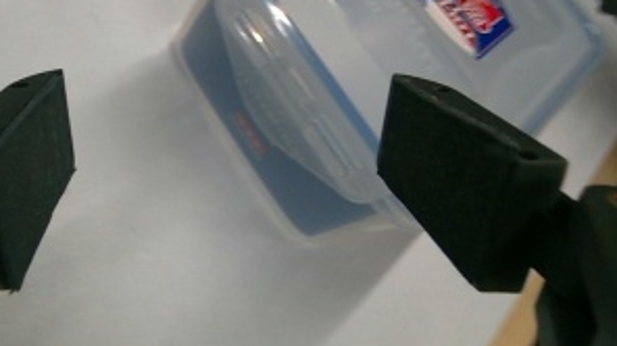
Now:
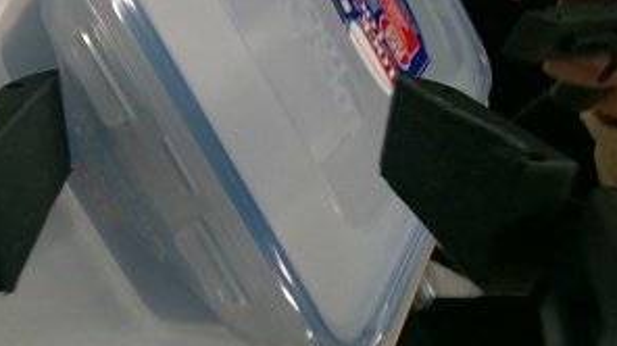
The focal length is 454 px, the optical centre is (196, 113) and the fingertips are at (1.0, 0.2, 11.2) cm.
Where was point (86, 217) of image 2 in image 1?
[241, 154]
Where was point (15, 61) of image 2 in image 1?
[194, 51]
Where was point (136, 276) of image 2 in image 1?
[282, 199]
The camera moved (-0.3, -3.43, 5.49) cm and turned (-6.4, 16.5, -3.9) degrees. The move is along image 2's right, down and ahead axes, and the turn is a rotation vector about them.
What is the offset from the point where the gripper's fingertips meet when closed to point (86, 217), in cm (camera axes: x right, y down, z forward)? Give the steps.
In image 1: (241, 154)
Lens distortion: small
With the camera's turn undone = (241, 154) rotated by (6.4, -16.5, 3.9) degrees = (108, 102)
Parallax in y = 102 - 217 = -115 px
Pixels from centre = 102 - 113 = -11 px
Depth = (focal length * move down - pixels from centre * move ahead) / parallax = (454 * (-3.43) - (-11) * 5.49) / (-115) = (-1557.22 - (-60.39)) / (-115) = -1496.83 / (-115) = 13.0 cm
Right of the camera = (x - centre x) * depth / focal length = (86 - 196) * 13.0 / 454 = -3.1 cm
Down from the camera = (y - centre y) * depth / focal length = (217 - 113) * 13.0 / 454 = 3.0 cm
Offset = (right, down, depth) - fingertips = (-3.1, 3.0, 13.0) - (1.0, 0.2, 11.2) = (-4.1, 2.8, 1.8) cm
Between the fingers? no
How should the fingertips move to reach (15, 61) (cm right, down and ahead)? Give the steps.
In image 1: (194, 51)
Lens distortion: small
With the camera's turn undone = (194, 51) rotated by (6.4, -16.5, 3.9) degrees = (64, -11)
Parallax in y = -11 - 61 = -72 px
Pixels from centre = -11 - 113 = -124 px
Depth = (focal length * move down - pixels from centre * move ahead) / parallax = (454 * (-3.43) - (-124) * 5.49) / (-72) = (-1557.22 - (-680.76)) / (-72) = -876.46 / (-72) = 12.2 cm
Right of the camera = (x - centre x) * depth / focal length = (15 - 196) * 12.2 / 454 = -4.9 cm
Down from the camera = (y - centre y) * depth / focal length = (61 - 113) * 12.2 / 454 = -1.4 cm
Offset = (right, down, depth) - fingertips = (-4.9, -1.4, 12.2) - (1.0, 0.2, 11.2) = (-5.9, -1.6, 1.0) cm
Between the fingers? no
